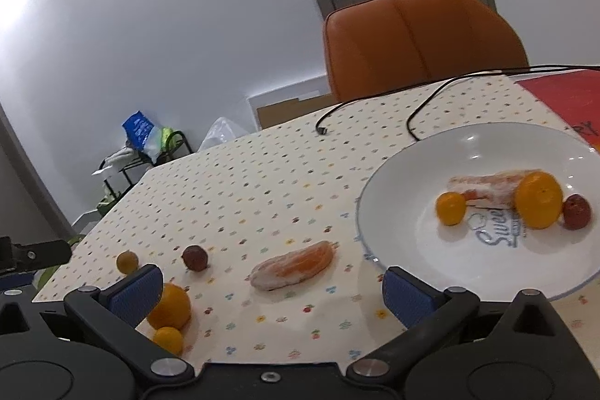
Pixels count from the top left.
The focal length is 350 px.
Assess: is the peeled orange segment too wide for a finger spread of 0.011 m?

yes

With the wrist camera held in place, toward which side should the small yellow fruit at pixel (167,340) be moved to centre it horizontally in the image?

right

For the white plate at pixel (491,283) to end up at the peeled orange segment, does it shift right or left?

left

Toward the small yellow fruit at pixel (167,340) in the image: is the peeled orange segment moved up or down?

down

